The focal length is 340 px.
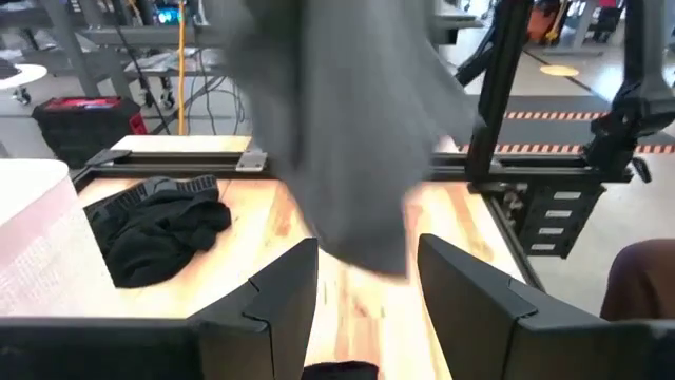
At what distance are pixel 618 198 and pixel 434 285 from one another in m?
2.24

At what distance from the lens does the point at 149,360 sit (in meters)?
0.03

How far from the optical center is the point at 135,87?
2.44 metres

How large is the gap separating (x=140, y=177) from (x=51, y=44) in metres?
2.85

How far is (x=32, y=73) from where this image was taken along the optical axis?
1.55 meters

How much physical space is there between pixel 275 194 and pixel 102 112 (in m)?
1.70

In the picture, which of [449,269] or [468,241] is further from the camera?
[468,241]

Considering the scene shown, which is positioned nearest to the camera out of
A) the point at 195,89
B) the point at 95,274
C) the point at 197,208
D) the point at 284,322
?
the point at 284,322

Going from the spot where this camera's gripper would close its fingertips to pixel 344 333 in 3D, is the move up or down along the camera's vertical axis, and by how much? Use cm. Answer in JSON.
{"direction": "down", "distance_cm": 14.0}

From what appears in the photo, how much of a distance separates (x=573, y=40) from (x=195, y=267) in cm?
500.4

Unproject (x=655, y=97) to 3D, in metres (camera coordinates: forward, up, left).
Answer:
(0.525, 0.148, -0.490)

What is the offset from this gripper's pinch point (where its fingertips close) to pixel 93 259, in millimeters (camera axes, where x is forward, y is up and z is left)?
(179, -37, 221)

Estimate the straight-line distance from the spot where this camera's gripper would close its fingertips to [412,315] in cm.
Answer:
33.3

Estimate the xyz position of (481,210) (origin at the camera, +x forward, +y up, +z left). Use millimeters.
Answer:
(567, -29, -235)

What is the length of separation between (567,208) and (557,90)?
2.99 meters

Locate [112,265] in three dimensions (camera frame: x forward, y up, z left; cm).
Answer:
(45.1, -9.6, 30.4)

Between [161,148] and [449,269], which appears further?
[161,148]

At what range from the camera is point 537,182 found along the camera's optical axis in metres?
0.62

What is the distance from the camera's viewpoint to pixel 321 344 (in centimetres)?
37.8

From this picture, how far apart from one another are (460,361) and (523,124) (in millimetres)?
2746

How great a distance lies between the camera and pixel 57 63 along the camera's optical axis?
2.59 meters

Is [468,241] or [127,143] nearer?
[468,241]

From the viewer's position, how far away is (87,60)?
89.03 inches

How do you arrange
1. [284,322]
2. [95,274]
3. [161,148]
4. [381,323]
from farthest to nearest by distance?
[161,148], [381,323], [95,274], [284,322]

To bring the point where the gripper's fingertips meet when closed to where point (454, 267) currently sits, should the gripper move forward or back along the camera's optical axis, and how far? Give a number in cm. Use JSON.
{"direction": "back", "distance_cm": 3.0}

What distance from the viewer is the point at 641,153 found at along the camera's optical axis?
2.18 metres

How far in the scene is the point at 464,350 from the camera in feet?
0.25
